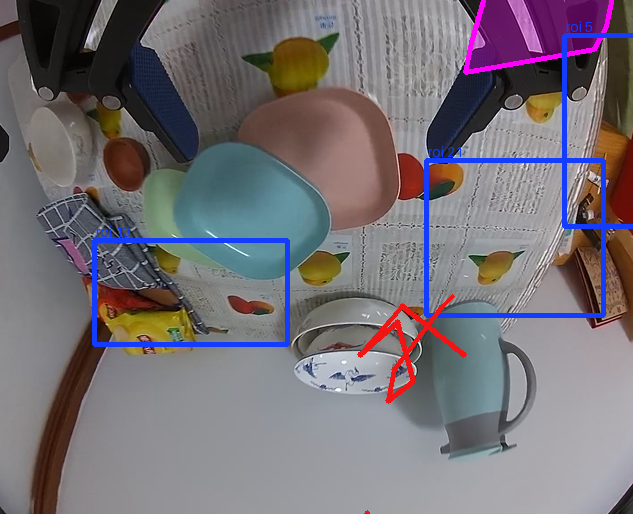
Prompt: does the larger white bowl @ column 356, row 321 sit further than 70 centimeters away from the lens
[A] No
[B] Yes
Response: A

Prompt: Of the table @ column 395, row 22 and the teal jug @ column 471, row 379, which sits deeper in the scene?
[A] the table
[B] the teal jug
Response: B

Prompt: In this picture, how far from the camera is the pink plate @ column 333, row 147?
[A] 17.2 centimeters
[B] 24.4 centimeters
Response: B

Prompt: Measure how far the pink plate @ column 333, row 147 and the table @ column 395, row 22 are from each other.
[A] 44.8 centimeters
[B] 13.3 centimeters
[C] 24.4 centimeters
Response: B

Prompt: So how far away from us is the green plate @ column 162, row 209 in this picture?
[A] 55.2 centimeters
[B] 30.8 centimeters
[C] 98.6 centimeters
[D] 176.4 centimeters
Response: B

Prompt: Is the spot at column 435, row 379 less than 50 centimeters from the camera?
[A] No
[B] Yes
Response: B

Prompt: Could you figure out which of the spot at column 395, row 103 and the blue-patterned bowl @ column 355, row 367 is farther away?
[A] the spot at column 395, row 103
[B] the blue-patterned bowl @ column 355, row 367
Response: B

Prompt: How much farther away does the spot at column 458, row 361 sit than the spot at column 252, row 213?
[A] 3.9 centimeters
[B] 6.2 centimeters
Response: B

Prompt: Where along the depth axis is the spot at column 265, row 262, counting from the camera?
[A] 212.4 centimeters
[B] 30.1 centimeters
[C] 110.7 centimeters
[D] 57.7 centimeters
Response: B

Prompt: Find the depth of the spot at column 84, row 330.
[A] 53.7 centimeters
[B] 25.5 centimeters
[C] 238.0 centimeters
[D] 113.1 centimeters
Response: A

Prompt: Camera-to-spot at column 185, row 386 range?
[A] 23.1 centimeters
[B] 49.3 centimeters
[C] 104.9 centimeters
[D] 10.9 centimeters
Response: B

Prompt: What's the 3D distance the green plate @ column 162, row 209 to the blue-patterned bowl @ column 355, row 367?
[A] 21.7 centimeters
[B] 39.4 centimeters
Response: B

